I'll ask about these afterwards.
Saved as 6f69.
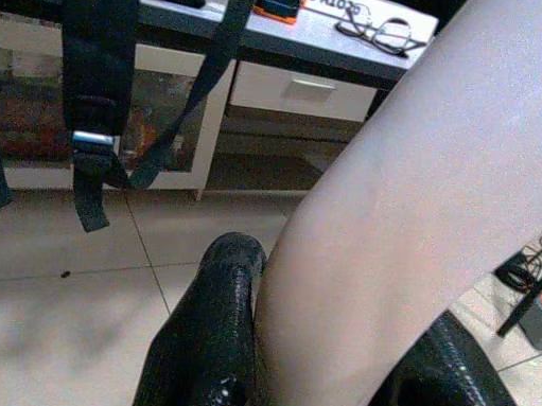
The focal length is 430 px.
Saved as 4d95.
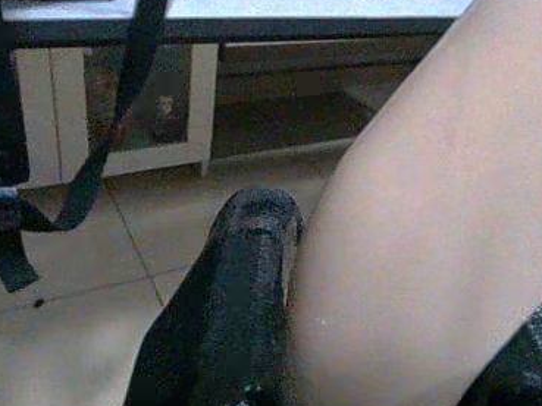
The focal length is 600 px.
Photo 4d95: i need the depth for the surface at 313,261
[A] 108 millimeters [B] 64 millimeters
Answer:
B
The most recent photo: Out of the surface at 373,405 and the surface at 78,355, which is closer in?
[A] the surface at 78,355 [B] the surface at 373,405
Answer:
B
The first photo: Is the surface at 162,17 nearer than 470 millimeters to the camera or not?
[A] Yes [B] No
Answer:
A
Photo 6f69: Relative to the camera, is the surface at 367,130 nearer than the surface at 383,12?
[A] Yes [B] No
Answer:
A
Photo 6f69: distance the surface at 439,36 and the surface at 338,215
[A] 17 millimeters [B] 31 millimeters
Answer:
B
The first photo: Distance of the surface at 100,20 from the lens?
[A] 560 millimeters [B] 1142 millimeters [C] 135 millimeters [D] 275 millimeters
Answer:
D
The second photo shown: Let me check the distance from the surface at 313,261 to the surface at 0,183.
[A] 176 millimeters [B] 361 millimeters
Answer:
B
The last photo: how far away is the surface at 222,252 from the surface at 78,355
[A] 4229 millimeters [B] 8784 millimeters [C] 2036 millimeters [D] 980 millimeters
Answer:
D
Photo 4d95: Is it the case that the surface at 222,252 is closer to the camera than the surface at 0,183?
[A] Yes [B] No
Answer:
A
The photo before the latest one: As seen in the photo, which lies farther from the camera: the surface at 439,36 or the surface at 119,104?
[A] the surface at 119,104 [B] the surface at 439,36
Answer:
A
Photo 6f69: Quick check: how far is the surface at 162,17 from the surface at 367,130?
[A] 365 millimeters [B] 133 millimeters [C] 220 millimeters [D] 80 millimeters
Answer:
A
